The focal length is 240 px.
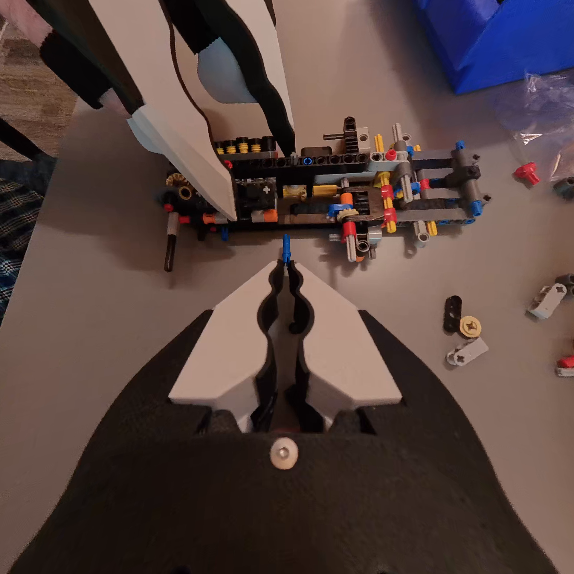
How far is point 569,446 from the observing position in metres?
0.13

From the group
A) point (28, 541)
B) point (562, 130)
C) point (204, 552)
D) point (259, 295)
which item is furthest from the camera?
point (562, 130)

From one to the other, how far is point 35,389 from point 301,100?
279mm

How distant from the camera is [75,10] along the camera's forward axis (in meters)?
0.07

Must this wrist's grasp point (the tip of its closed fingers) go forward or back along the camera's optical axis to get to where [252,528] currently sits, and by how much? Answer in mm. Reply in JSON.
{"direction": "back", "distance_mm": 112}

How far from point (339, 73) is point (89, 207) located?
0.23 meters

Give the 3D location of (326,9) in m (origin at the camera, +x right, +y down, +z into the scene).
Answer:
(0.035, -0.248, 0.216)

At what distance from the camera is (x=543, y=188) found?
0.554 ft

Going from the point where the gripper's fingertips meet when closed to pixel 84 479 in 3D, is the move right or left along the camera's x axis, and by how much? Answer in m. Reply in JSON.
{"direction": "left", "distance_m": 0.041}

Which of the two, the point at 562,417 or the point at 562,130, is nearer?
the point at 562,417

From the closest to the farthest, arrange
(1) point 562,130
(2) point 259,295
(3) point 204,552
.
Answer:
1. (3) point 204,552
2. (2) point 259,295
3. (1) point 562,130

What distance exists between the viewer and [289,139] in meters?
0.15

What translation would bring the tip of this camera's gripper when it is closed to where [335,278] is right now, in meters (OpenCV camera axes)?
(0.032, 0.009, 0.010)

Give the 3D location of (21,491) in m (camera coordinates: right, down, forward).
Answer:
(-0.154, 0.119, 0.140)

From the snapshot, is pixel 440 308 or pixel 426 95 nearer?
pixel 440 308

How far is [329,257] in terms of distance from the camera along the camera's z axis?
0.17m

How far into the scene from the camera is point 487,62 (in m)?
0.16

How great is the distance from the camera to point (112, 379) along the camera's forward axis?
0.15 meters

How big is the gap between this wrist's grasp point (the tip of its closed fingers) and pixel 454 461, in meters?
0.12

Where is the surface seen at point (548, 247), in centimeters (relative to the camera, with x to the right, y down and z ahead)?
(17.3, -2.6, 16.0)

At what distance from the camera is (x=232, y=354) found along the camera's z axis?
7.6cm

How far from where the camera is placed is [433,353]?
149 millimetres

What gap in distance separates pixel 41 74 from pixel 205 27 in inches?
75.29

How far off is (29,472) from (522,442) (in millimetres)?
286

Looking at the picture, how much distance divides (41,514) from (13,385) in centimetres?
7.7

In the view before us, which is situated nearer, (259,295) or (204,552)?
(204,552)

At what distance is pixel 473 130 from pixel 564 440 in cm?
21.0
